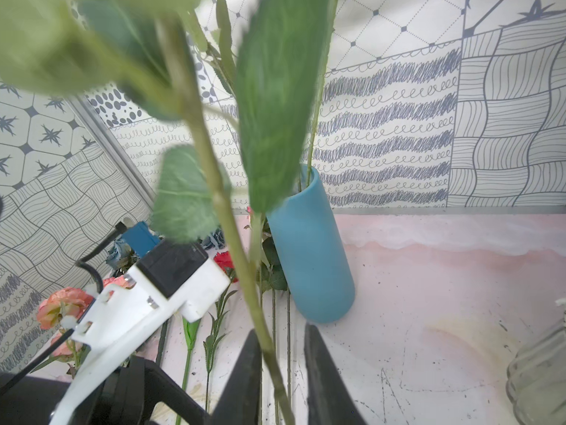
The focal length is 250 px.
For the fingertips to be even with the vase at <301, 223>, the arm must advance 17.0 cm.
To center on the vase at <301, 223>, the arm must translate right.
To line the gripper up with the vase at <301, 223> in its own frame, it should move 2.2 cm to the right and 5.6 cm down.
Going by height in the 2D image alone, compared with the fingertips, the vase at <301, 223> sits higher.
